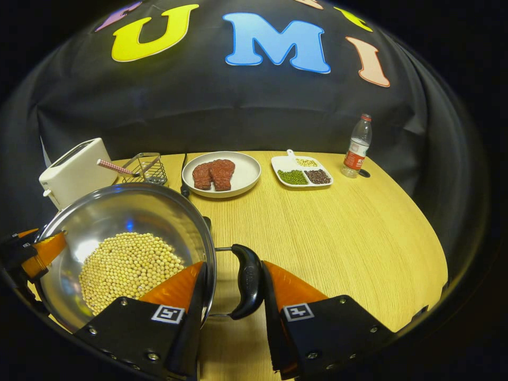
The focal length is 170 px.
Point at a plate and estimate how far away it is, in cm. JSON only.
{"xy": [248, 170], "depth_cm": 47.4}
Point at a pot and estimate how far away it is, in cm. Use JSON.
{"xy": [141, 208], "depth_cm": 22.8}
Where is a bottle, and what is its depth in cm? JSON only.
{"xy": [362, 134], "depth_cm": 35.1}
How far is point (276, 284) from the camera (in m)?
0.099
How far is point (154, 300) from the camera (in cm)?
7.5
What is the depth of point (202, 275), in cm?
11.4
